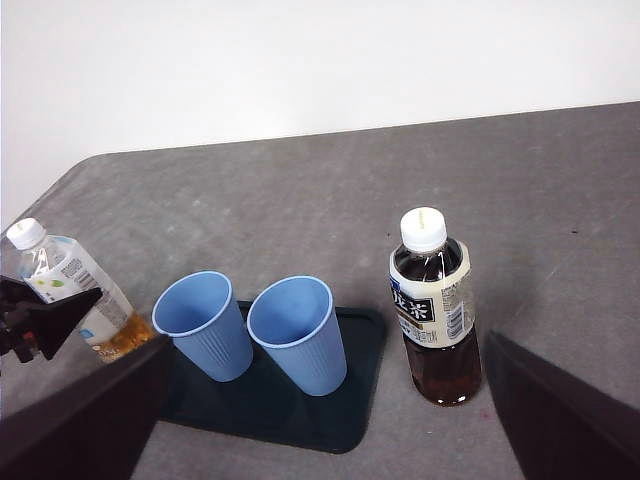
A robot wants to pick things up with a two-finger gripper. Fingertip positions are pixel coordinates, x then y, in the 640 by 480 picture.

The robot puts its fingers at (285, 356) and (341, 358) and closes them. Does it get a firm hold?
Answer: No

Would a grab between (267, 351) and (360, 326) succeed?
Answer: No

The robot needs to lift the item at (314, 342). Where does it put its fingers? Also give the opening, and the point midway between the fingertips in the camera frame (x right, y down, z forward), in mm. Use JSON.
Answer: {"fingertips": [[254, 346], [342, 311]], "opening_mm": 90, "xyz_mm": [-28, 87, 431]}

